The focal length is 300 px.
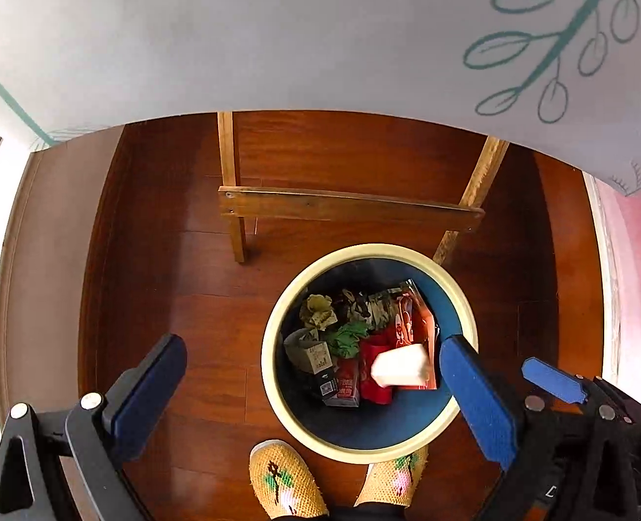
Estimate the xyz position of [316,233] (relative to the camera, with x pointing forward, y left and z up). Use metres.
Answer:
(0.582, 0.008, 0.051)

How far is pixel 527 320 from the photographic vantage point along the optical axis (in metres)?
0.589

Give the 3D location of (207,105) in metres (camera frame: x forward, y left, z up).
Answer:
(0.061, 0.026, 0.036)

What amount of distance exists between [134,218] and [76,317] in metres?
0.246

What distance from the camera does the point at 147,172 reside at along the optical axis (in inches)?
22.45

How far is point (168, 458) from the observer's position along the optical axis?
0.458m

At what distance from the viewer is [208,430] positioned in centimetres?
48.4

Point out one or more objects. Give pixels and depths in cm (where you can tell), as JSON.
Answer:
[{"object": "shiny red wrapper", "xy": [415, 313], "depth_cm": 37.9}, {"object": "white box", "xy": [403, 364]}, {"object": "floor", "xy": [194, 263], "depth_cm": 54.6}, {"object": "trash bin", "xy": [270, 362], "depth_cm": 28.0}, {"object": "wooden table legs", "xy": [233, 194], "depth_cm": 40.2}]

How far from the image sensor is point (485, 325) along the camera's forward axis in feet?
1.895

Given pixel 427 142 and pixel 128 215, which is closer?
pixel 128 215

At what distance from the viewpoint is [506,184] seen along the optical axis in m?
0.666

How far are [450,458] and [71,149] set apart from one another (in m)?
0.931

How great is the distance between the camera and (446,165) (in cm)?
66.9

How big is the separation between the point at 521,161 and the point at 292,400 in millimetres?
842

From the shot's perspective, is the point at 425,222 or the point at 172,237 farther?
the point at 172,237

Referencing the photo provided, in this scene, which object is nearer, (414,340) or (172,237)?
(414,340)

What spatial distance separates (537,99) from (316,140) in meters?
0.633

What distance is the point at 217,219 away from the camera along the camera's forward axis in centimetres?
56.9
